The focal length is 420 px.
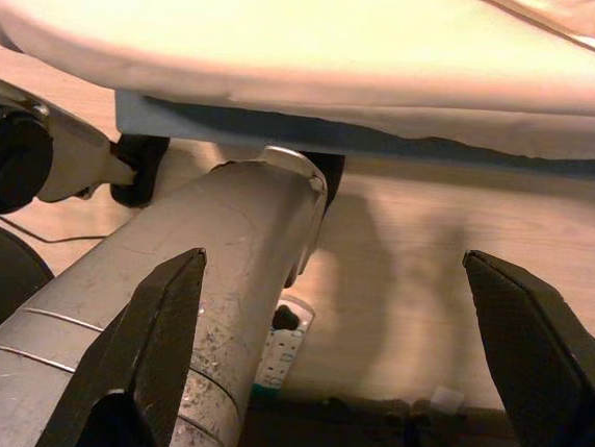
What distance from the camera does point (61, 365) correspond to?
115 mm

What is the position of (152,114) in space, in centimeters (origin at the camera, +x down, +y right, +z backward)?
(-9.4, -12.4, -35.7)

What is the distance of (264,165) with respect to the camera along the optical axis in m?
0.30

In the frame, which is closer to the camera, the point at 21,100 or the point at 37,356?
the point at 37,356

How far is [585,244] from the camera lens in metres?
0.60

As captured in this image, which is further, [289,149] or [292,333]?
[292,333]

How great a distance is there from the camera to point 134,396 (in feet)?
0.23

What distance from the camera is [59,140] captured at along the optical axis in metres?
0.35

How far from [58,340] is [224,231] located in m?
0.07

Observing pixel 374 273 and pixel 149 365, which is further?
pixel 374 273

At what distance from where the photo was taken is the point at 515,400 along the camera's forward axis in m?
0.09

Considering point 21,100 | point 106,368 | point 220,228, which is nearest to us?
point 106,368

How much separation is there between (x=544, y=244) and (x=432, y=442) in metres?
0.36

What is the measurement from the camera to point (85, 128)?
1.225 ft

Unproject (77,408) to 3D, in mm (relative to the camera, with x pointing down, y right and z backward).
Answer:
(28, -33, -64)

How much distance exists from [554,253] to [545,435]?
0.62 metres

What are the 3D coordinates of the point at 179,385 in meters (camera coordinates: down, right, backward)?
(0.034, -0.025, -0.091)

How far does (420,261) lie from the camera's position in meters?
0.63

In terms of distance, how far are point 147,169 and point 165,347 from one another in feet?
1.83

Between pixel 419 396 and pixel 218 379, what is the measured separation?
0.65 metres

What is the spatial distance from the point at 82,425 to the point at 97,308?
7.8cm

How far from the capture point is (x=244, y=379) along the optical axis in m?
0.14

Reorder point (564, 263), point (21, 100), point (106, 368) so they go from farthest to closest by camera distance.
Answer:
point (564, 263) → point (21, 100) → point (106, 368)
